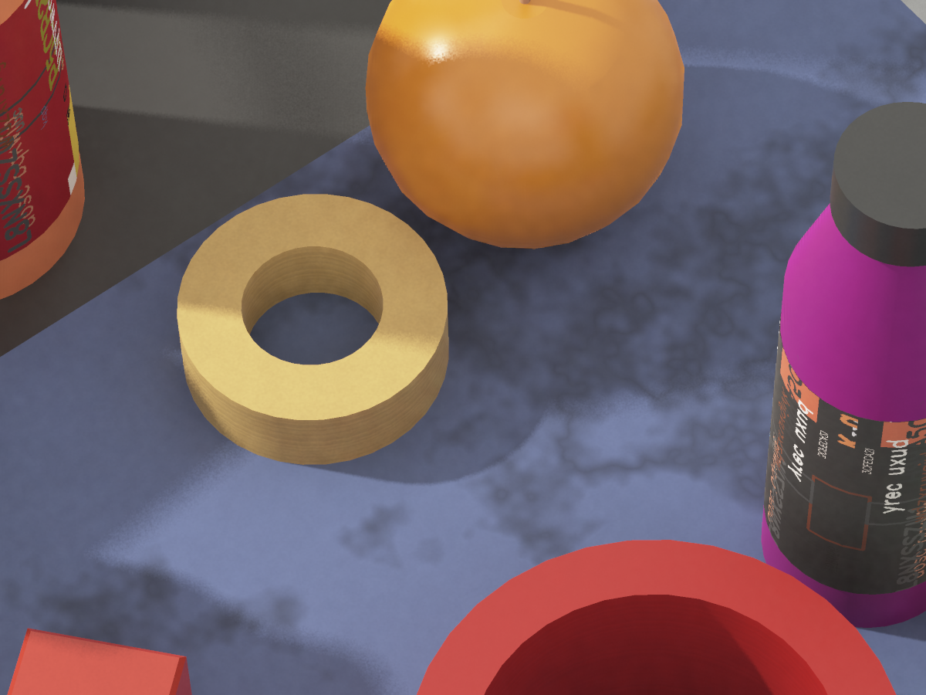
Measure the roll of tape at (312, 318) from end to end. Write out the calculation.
True size ≈ 6.4 cm
Edge pixels: (308, 195), (317, 464)
Apparent size = sqrt((317 - 308)^2 + (464 - 195)^2) = 269 px
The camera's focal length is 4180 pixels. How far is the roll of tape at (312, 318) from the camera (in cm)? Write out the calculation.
Depth = focal length * true size / apparent size = 4180 * 6.4 / 269 = 99.4 cm
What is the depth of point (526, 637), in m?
0.860
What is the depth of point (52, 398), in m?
0.950
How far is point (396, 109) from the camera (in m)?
0.933
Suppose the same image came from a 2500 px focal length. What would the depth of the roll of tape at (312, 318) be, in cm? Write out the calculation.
Depth = focal length * true size / apparent size = 2500 * 6.4 / 269 = 59.5 cm
